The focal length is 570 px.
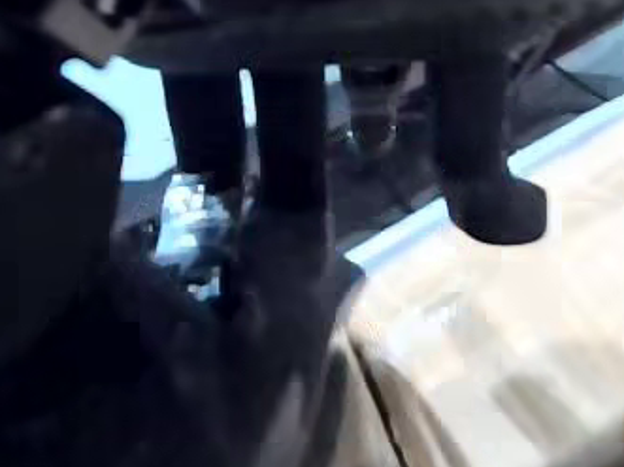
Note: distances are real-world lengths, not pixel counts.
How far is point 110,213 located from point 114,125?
1.1 centimetres

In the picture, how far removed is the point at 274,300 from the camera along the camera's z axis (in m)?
0.09

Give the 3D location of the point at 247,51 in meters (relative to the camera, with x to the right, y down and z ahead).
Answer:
(-0.007, -0.021, 0.065)

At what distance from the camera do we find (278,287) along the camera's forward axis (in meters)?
0.10

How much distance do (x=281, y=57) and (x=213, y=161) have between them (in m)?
0.06

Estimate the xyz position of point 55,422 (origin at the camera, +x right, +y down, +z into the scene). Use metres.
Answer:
(-0.028, 0.021, 0.062)

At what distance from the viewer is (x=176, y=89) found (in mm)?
112

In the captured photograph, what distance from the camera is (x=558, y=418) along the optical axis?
186 millimetres

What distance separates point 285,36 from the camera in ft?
0.20

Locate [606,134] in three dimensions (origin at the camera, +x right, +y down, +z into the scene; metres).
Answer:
(0.159, -0.054, 0.318)

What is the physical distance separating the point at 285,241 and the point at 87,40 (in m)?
0.05

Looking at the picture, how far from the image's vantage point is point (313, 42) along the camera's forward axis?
0.208ft

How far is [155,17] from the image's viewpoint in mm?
58

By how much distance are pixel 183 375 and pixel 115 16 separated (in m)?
0.04

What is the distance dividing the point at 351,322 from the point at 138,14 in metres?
0.22

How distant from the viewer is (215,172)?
0.12 meters

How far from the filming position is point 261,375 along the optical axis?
0.273 feet

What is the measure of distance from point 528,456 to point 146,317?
0.15 metres
